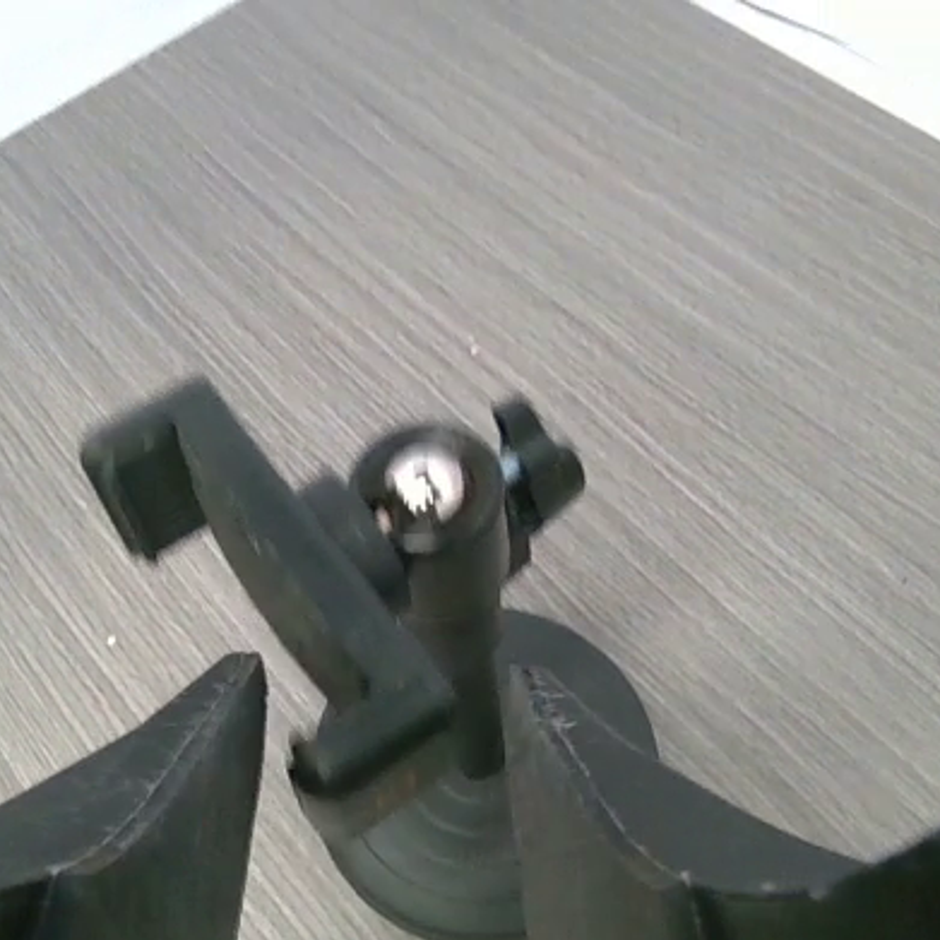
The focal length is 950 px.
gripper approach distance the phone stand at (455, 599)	1.8 centimeters
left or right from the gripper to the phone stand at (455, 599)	Right
